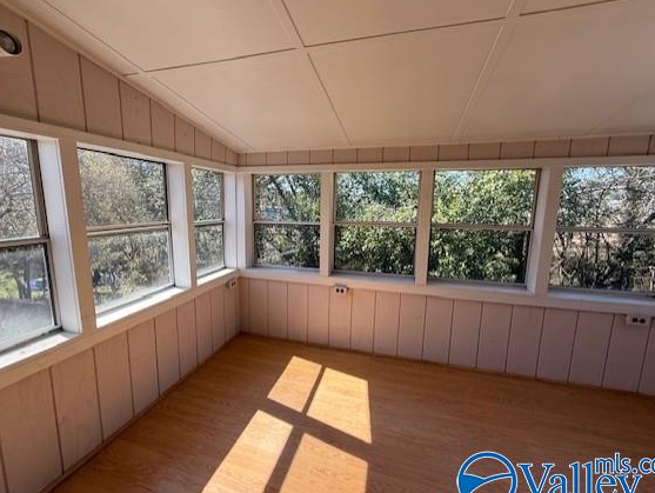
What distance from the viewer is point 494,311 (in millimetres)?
2799

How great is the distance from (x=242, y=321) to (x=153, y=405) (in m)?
1.36

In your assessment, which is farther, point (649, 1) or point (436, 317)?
point (436, 317)

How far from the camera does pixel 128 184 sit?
2.04 metres

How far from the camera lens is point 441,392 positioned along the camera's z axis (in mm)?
2555

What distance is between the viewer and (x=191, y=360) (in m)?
2.64

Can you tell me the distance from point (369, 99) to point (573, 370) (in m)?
2.81

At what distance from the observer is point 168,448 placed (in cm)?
183

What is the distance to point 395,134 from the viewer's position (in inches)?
98.2

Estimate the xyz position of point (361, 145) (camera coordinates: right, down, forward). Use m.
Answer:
(0.30, -0.91, 2.79)

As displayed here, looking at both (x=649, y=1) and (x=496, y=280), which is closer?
(x=649, y=1)

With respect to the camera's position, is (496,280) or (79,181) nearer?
(79,181)

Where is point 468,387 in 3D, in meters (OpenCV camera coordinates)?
(1.18, 1.20, 2.64)

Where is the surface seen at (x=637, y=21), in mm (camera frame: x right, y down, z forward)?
(1181, -858, 1250)

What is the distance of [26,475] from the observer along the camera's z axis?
4.60ft

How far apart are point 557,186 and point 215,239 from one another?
123 inches

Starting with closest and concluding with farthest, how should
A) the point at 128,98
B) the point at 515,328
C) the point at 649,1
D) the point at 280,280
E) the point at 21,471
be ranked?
the point at 649,1
the point at 21,471
the point at 128,98
the point at 515,328
the point at 280,280

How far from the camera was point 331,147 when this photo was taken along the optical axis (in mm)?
2865

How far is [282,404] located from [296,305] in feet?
3.72

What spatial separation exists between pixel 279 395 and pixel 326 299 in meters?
1.09

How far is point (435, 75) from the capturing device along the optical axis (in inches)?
64.7

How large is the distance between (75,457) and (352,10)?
105 inches

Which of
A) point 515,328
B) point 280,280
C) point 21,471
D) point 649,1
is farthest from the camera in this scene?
point 280,280
